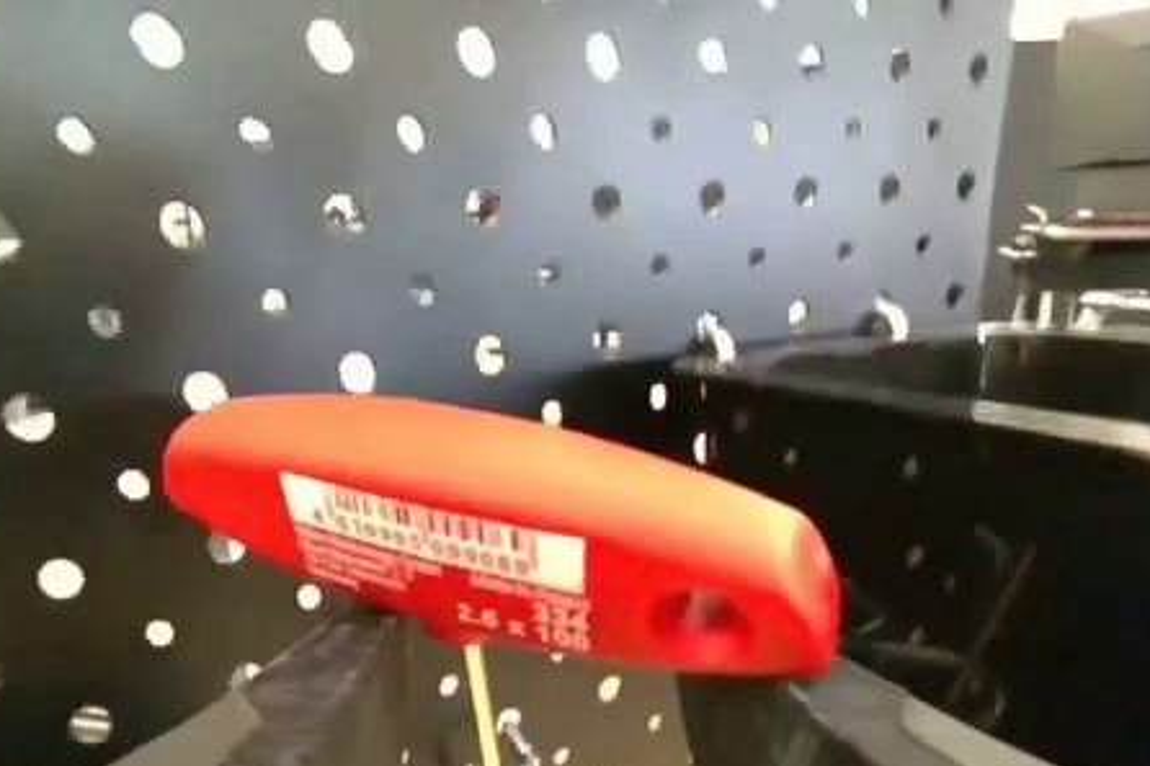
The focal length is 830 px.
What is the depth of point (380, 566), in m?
0.09
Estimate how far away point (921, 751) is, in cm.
6.3
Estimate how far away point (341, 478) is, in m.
0.08
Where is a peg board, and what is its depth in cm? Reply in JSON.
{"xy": [617, 189], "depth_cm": 18.5}
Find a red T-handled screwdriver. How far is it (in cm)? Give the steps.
Location: (496, 524)
Endpoints: (163, 466), (835, 600)
Span in the image = sqrt((835 - 163)^2 + (600 - 466)^2) = 685 px
True span: about 7.1 cm
Distance from the camera = focal length * true span / span in the image = 830 * 7.1 / 685 = 8.6 cm
